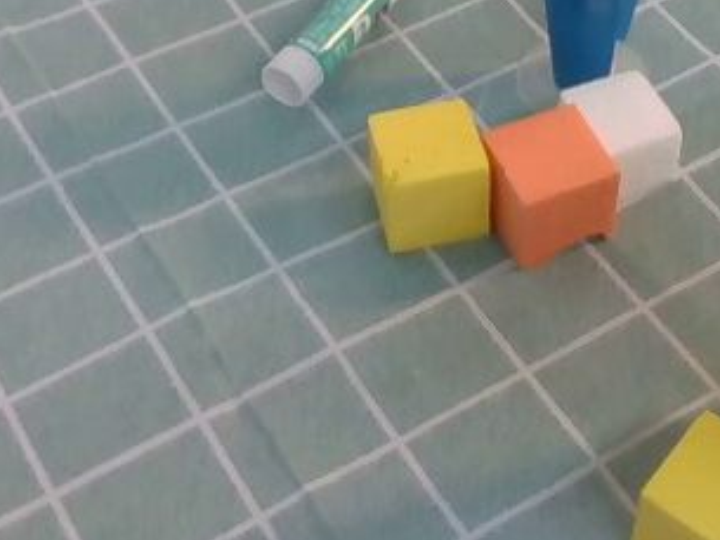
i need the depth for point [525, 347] That's 46.5 cm.
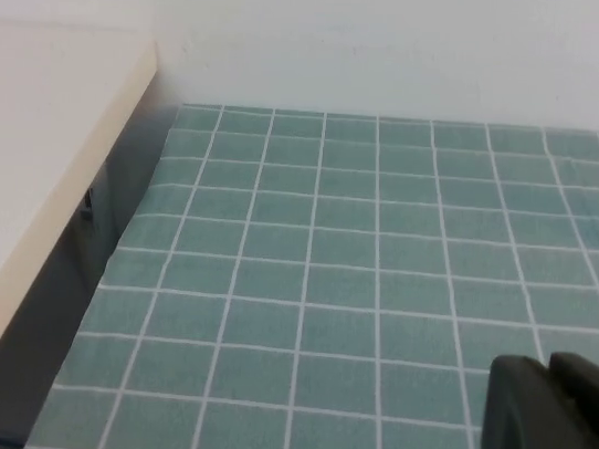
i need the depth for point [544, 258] That's 46.8 cm.
